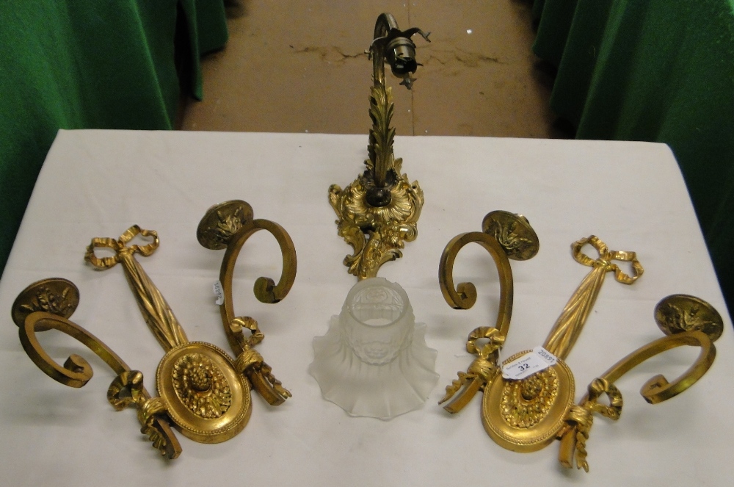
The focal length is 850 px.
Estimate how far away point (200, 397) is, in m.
0.817
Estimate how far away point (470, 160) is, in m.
1.045
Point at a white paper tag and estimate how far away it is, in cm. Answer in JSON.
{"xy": [528, 364], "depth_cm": 81.0}
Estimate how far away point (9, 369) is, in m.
0.851
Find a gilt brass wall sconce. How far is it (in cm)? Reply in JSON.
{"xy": [544, 370], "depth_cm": 83.3}
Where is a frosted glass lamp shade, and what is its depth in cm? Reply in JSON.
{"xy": [375, 354], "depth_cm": 81.2}
